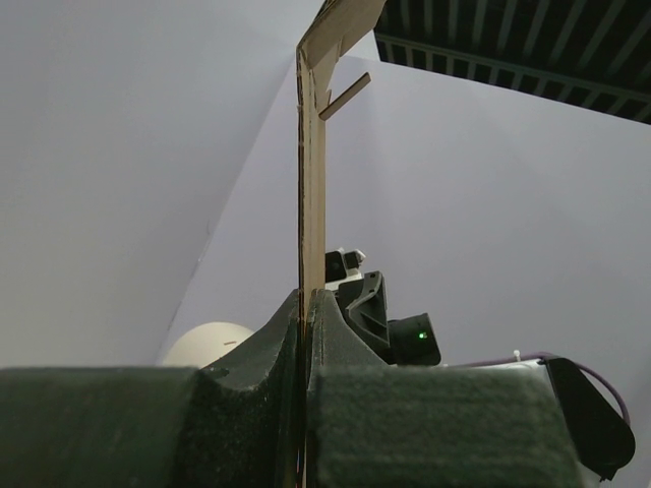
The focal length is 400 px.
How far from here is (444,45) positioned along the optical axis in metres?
2.78

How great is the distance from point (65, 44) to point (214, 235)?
528mm

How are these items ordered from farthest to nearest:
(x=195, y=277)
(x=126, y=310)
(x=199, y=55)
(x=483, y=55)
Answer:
(x=483, y=55) → (x=195, y=277) → (x=126, y=310) → (x=199, y=55)

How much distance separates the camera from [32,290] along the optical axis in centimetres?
64.9

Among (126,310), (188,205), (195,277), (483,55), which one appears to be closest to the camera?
(126,310)

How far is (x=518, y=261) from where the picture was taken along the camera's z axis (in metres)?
0.80

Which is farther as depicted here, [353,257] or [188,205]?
[188,205]

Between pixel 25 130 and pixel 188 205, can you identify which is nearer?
pixel 25 130

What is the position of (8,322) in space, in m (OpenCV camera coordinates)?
(-0.518, 0.119, 0.637)

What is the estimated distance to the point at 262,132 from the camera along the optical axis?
1.03 metres

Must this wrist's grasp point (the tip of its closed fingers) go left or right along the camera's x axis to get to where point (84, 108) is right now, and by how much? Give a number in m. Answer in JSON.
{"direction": "left", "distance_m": 0.377}

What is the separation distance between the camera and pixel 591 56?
2.48 meters

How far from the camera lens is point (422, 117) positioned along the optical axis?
0.90 metres

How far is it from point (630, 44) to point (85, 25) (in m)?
2.85

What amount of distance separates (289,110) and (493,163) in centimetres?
51.2

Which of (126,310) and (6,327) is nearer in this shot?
(6,327)

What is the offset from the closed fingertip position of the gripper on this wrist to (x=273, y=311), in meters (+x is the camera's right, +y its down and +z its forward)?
(-0.125, 0.128, 0.792)

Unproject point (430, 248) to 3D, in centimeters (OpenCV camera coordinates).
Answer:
(21.6, -0.2, 85.1)

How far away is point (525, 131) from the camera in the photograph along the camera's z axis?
837 mm

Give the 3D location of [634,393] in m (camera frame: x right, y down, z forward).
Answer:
(0.546, 0.259, 0.706)

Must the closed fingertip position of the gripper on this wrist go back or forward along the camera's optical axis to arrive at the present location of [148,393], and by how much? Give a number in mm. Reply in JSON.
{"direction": "back", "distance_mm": 117}

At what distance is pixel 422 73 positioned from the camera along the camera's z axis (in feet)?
3.01

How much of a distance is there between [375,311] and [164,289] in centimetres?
65.1

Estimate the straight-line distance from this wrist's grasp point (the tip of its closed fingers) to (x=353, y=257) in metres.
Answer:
0.39

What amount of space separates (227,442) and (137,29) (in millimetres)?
781

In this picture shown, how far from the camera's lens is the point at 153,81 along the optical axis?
712 millimetres

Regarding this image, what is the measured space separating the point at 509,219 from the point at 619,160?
0.776 ft
